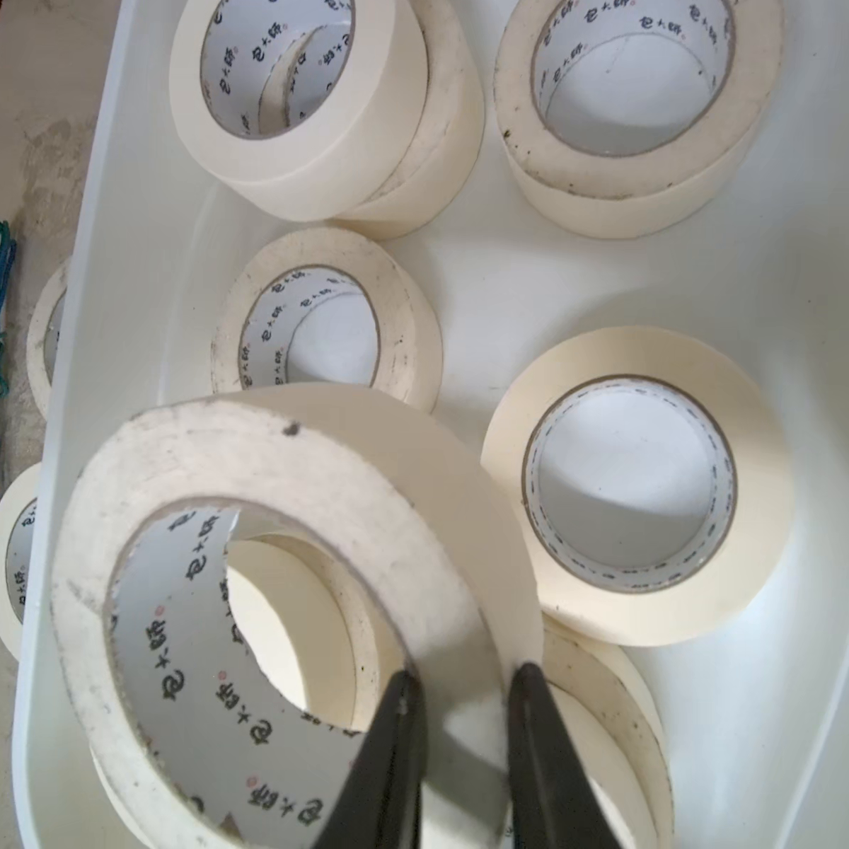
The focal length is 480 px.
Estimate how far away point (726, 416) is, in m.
0.179
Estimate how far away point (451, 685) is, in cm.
8.6
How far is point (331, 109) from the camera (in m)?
0.195
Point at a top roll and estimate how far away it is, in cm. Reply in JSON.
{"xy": [307, 172], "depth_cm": 20.0}
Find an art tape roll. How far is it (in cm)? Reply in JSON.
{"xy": [656, 540], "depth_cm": 21.6}
